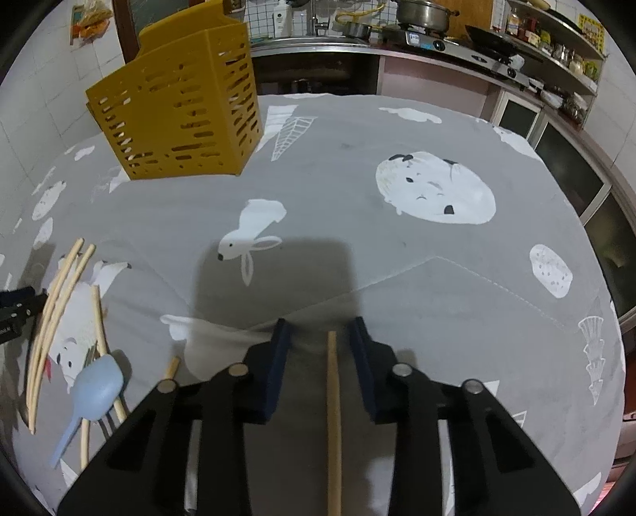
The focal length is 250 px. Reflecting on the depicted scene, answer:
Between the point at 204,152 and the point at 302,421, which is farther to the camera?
the point at 204,152

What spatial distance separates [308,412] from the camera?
0.102 m

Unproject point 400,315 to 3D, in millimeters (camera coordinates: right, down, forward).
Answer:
(45, 30, 127)

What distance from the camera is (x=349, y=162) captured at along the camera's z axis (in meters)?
0.197

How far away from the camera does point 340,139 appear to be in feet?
0.711

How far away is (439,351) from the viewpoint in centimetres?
11.5

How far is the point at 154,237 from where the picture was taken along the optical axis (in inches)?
6.34

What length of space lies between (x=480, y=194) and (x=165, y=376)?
0.901ft

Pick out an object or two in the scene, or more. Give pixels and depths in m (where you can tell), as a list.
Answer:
- stove (429, 38)
- grey cloth (397, 278): 0.140 m
- light-blue spoon (97, 385)
- yellow slotted utensil holder (179, 115): 0.147 m
- wooden chopstick (332, 404): 0.103 m

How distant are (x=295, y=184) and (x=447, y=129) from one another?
0.208 m

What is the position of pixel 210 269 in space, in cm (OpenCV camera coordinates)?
(-6.9, 0.6, 14.5)

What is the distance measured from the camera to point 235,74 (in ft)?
0.479

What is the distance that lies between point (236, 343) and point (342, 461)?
0.271ft

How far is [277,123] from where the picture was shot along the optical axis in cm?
23.7

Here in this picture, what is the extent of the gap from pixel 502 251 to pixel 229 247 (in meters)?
0.199

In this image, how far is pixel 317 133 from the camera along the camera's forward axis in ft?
0.730

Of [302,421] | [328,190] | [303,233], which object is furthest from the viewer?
[328,190]
